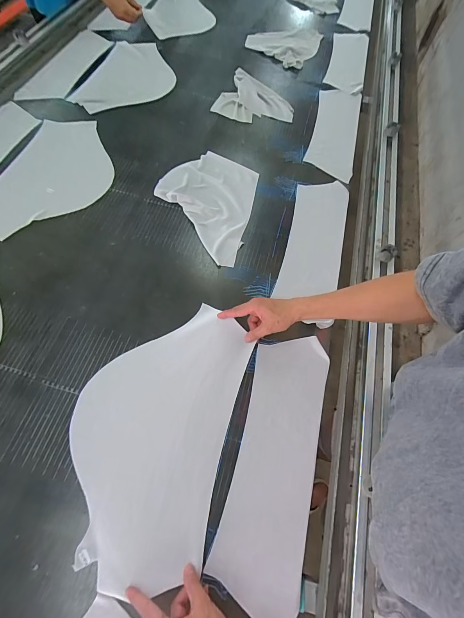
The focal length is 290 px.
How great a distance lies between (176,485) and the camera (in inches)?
20.03

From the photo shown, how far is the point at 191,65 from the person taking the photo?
3.479 feet

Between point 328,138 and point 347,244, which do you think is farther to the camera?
point 347,244

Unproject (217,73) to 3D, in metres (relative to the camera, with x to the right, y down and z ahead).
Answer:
(-0.053, -0.851, 1.060)

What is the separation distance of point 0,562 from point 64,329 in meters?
0.389

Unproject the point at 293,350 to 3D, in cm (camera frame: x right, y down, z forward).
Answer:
(13.4, 9.0, 63.5)

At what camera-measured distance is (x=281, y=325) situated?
22.32 inches

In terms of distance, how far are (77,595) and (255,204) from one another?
0.855 metres

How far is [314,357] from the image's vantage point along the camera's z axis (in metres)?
0.629

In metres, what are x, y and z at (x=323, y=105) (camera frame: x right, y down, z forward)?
(0.326, -0.729, 1.051)

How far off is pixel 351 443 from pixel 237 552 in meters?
0.274

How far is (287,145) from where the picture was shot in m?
0.926

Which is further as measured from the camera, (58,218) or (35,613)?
(58,218)

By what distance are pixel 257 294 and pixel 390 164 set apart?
0.663 meters

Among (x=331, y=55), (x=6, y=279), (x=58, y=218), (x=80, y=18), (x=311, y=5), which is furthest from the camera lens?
(x=311, y=5)

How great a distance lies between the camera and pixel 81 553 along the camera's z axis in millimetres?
462

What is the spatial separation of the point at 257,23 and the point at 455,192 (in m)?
1.424

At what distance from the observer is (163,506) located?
0.494 meters

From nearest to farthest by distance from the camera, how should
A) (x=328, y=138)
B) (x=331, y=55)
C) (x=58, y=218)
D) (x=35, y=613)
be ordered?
(x=35, y=613)
(x=58, y=218)
(x=328, y=138)
(x=331, y=55)

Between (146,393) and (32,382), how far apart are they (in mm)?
227

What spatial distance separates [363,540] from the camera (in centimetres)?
47.2

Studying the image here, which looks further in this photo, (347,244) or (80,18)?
(347,244)

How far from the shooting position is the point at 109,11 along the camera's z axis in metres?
1.069
